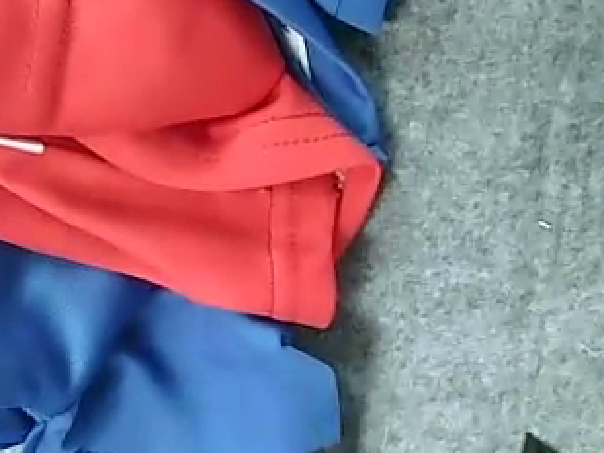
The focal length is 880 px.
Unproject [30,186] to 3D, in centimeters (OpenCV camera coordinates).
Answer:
(-6.3, -0.9, 21.8)

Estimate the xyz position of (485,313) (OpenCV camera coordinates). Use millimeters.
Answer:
(51, 24, 242)

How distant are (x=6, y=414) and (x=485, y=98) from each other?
0.507 ft

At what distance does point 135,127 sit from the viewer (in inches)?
8.49

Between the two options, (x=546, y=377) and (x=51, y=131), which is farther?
(x=546, y=377)

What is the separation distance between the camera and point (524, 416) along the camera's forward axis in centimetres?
24.1

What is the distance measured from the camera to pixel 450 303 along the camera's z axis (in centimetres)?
24.5

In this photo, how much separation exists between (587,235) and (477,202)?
3.1 centimetres

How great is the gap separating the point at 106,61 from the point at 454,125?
0.091 m

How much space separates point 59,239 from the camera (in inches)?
9.09

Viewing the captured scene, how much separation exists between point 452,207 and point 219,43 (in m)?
0.075

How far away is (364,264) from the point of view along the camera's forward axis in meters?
0.251

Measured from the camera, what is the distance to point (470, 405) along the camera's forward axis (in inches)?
9.64

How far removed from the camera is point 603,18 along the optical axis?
0.230 metres

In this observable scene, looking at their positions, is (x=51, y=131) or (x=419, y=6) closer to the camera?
(x=51, y=131)

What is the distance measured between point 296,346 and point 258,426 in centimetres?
2.6

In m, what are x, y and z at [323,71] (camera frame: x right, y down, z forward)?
(0.006, -0.040, 0.234)

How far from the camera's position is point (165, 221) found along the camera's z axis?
22.8cm

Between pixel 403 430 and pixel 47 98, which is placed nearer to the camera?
pixel 47 98

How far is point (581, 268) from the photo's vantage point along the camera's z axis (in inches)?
9.23

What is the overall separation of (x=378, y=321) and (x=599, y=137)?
7.9 centimetres
